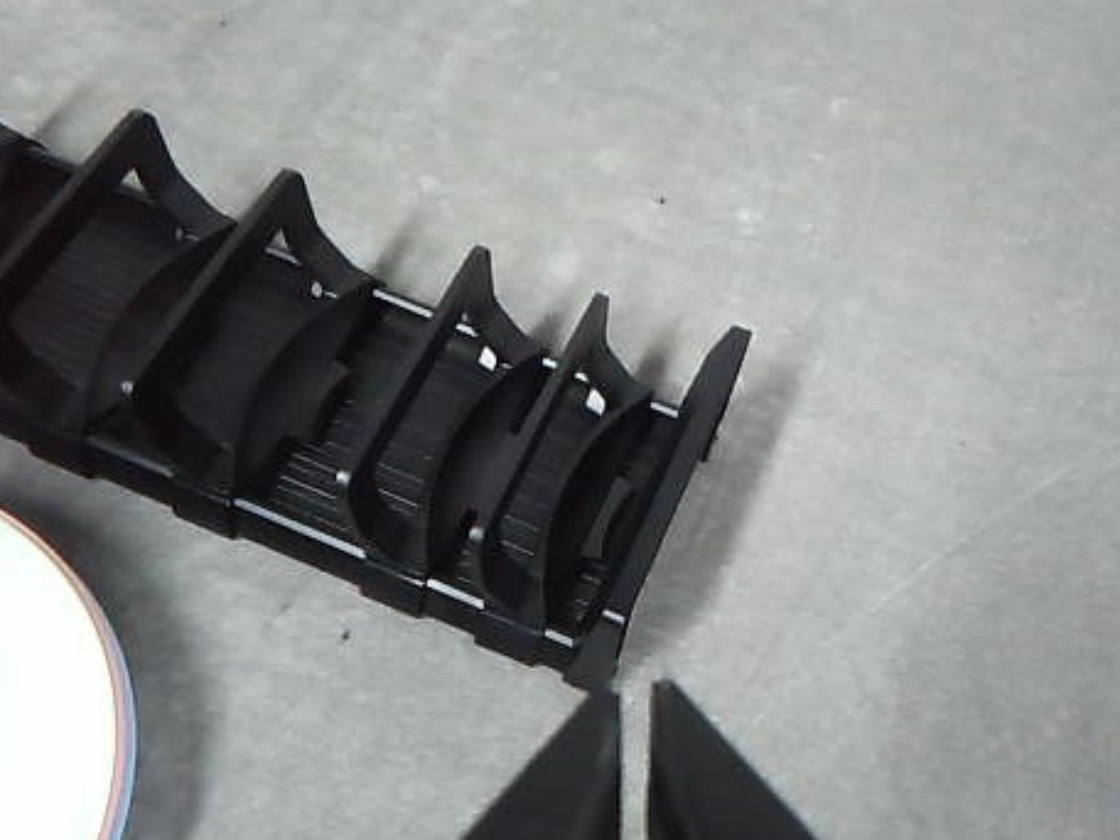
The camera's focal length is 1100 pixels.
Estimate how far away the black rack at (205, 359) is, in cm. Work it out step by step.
Physical size ≈ 12.6 cm
Opposite edges: (169, 501), (291, 172)
Apparent size = √((291 − 169)² + (501 − 172)²) = 351 px
Distance from the camera = focal length × physical size ÷ apparent size = 1100 × 12.6 ÷ 351 = 39.5 cm
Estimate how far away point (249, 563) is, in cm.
40.5
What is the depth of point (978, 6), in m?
0.590
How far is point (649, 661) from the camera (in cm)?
40.5
